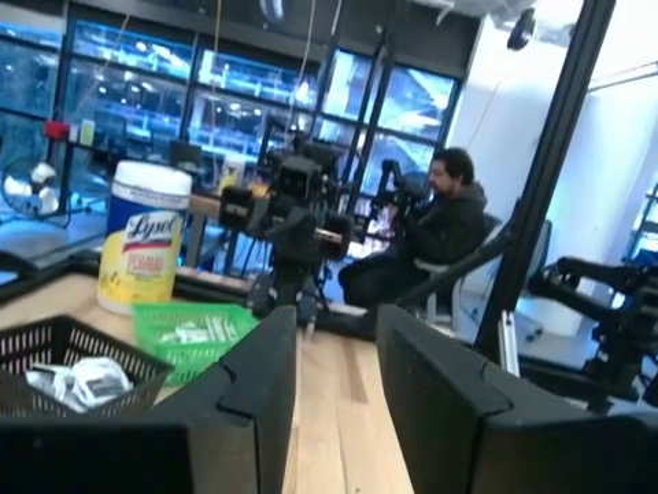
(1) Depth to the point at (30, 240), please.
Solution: Roughly 337 cm.
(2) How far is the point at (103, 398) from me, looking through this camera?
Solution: Roughly 38 cm.
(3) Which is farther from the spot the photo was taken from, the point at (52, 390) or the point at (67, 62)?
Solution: The point at (67, 62).
